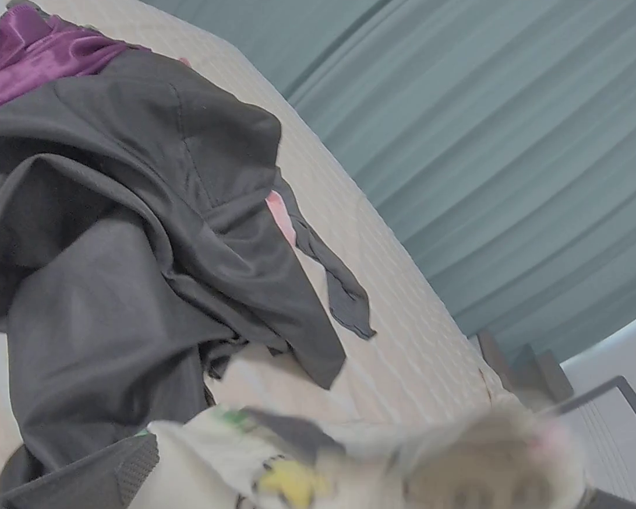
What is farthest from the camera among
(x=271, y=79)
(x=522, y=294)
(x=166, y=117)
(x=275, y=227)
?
(x=271, y=79)

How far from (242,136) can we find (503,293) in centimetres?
138.3

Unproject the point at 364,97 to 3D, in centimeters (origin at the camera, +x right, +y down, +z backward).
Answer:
(20.8, -69.7, -126.7)

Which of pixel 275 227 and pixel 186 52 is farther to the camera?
pixel 186 52

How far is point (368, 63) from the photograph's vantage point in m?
1.226

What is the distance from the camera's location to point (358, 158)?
1336 millimetres

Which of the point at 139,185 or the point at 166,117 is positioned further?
the point at 166,117

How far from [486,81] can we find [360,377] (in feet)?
4.244

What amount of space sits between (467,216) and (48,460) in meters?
1.379

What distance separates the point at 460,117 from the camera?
1145mm

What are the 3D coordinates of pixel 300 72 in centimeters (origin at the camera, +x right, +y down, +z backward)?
(-7.2, -87.1, -134.1)

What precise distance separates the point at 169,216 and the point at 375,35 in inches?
56.87

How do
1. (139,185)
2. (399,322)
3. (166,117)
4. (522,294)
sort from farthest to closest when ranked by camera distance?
(522,294), (399,322), (166,117), (139,185)

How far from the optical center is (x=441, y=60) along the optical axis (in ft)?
3.674

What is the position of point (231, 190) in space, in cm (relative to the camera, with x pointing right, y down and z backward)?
(-6.5, -5.0, -22.3)

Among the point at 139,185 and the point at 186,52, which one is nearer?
the point at 139,185

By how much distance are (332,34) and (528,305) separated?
4.994ft

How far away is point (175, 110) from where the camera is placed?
0.172 meters

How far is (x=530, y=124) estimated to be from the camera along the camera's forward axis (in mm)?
1043

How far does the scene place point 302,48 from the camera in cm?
131.1

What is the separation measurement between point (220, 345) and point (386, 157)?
4.122 feet

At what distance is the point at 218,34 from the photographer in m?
1.452

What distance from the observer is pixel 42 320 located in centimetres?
10.5
